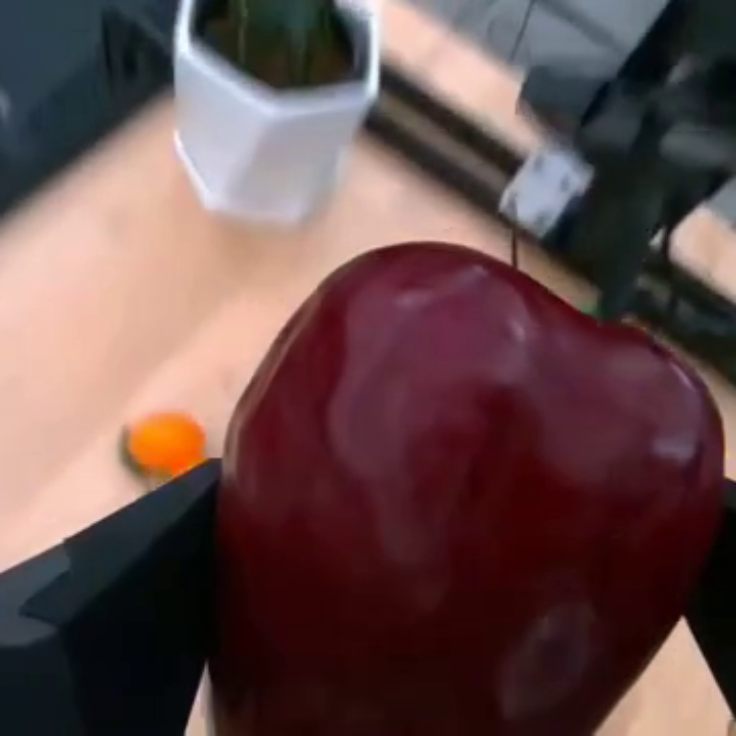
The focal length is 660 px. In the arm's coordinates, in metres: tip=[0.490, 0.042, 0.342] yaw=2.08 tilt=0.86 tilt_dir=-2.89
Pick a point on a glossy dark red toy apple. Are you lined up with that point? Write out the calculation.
Glossy dark red toy apple: pixel (469, 512)
Spot straight below the gripper: (450, 489)
Offset right in the picture ≈ -0.011 m, ignoring height (the point only appears right of the landing spot because of the viewpoint)
Offset up in the picture ≈ -0.013 m
Picture right, in the arm's axes = (cos(yaw), sin(yaw)) = (cos(2.08), sin(2.08)) = (-0.487, 0.873)
Picture up, in the arm's axes = (-sin(yaw), cos(yaw)) = (-0.873, -0.487)
Move = offset right · picture right + offset up · picture up = -0.011 · (-0.487, 0.873) + (-0.013) · (-0.873, -0.487) = (0.017, -0.003) m
Target = tip + move = (0.490, 0.042) + (0.017, -0.003) = (0.507, 0.039) m
Distance to move = √(0.017² + (-0.003)²) = 0.017 m
Lined up (within 0.02 m)? 0.017 < 0.02, so yes
